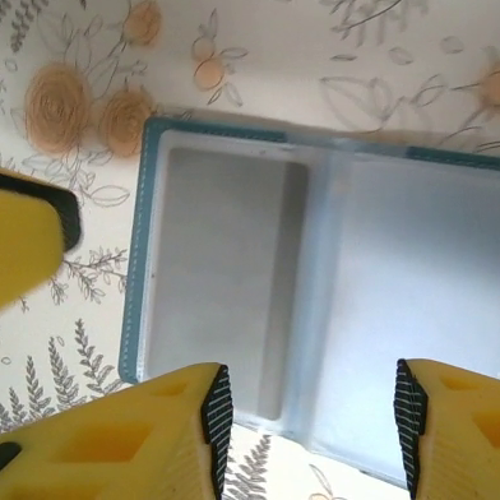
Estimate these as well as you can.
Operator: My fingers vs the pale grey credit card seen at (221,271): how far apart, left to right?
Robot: left: 0.029 meters
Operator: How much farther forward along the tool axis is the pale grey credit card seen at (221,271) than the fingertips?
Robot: approx. 0.071 meters
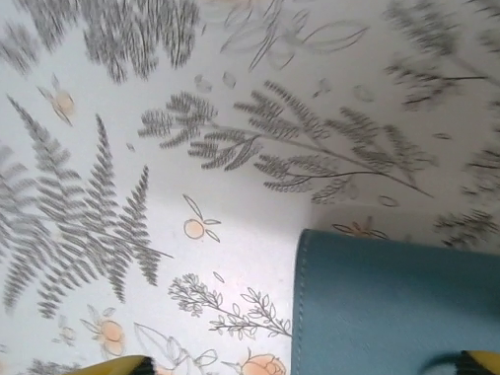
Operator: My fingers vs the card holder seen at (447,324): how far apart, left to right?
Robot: right: 0.043 meters
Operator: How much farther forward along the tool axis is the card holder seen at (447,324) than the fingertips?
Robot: approx. 0.022 meters
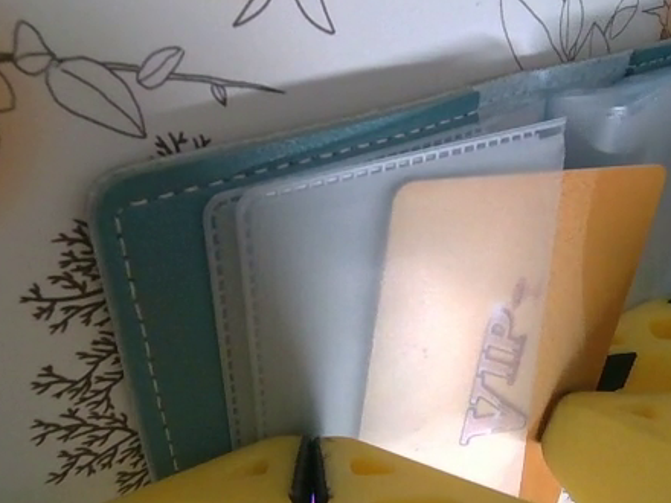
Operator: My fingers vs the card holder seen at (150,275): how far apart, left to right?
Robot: left: 0.020 meters
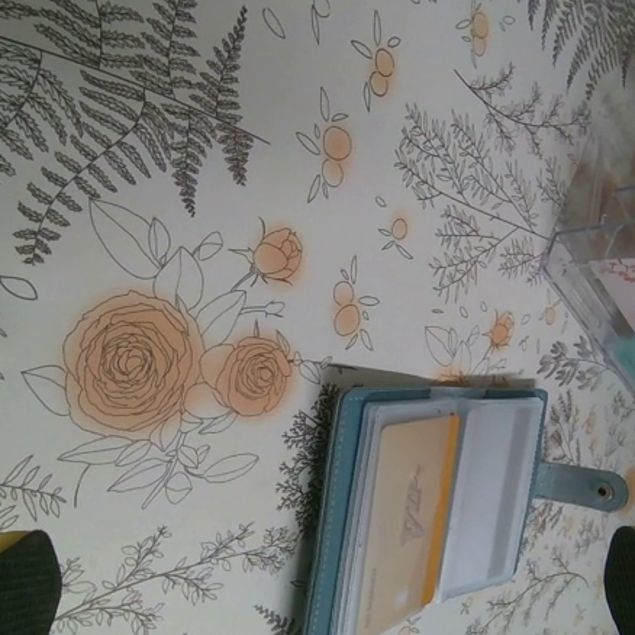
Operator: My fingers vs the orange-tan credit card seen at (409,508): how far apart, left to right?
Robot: right: 0.034 meters
